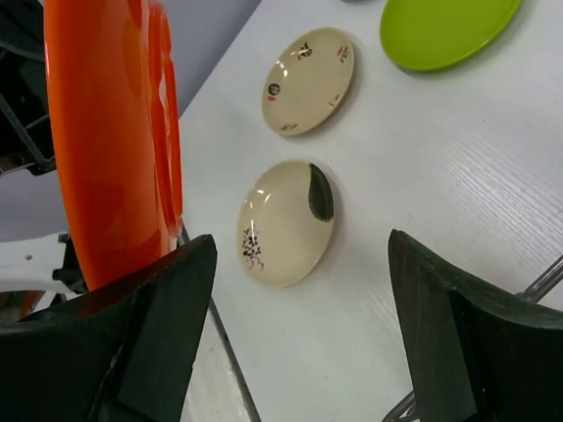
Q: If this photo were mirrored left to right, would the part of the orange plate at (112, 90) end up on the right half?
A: Yes
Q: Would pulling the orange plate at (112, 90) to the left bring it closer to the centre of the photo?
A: No
